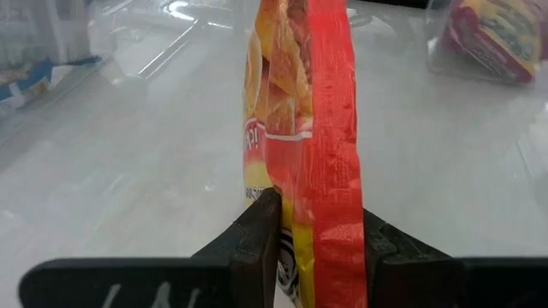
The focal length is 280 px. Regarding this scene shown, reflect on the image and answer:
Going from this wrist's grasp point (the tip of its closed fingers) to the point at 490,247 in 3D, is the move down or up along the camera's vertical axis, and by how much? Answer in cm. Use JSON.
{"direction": "down", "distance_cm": 4.6}

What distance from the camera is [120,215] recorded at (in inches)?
8.06

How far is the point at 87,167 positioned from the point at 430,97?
35.6 centimetres

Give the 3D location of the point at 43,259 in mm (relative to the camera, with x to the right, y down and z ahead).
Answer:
(-153, 67, 180)

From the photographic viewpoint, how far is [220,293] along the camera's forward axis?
0.036m

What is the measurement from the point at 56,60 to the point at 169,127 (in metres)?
0.156

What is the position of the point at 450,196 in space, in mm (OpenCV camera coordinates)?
(143, 32, 226)

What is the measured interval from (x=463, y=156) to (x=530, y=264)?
0.264 m

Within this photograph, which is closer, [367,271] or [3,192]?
[367,271]

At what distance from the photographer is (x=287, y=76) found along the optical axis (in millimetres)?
88

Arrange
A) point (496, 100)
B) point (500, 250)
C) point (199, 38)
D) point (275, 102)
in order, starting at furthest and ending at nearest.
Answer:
point (199, 38) > point (496, 100) > point (500, 250) > point (275, 102)

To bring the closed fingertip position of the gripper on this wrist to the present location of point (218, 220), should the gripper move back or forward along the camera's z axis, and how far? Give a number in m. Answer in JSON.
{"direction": "forward", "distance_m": 0.095}

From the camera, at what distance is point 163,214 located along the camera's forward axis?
0.206m

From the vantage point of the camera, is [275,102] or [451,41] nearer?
[275,102]

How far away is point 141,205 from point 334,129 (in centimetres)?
18.8

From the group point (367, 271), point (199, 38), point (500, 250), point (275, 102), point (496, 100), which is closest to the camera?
point (367, 271)

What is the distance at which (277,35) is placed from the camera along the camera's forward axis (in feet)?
0.318

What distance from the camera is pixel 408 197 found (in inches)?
8.81

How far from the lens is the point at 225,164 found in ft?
0.790

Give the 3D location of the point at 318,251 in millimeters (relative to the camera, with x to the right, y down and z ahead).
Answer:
(10, 22, 66)

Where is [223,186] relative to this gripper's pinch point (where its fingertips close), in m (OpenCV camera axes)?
(-0.053, 0.004, 0.116)

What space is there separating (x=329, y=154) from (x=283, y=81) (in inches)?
1.35

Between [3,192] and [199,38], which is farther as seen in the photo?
[199,38]

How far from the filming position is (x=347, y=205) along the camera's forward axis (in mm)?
66

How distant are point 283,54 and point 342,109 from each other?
0.034 m

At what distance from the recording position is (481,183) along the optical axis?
235mm

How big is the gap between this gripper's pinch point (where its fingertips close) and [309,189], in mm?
42
